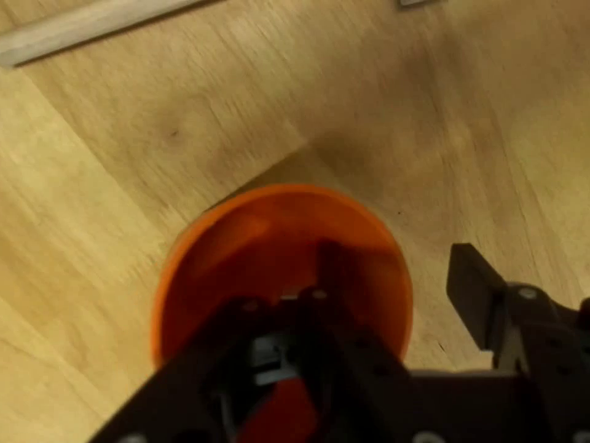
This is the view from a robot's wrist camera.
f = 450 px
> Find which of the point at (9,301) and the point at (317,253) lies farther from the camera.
It would be the point at (9,301).
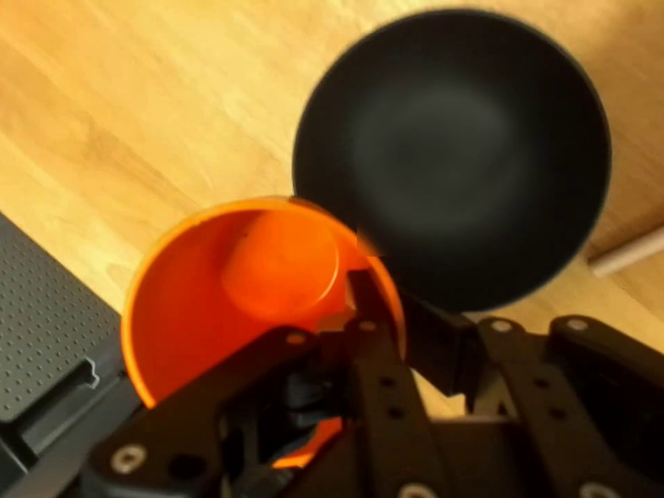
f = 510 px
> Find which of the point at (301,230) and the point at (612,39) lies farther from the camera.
It would be the point at (612,39).
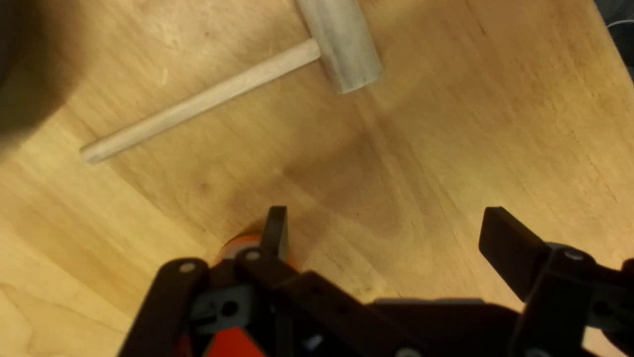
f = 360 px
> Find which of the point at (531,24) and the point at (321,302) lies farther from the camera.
It would be the point at (531,24).
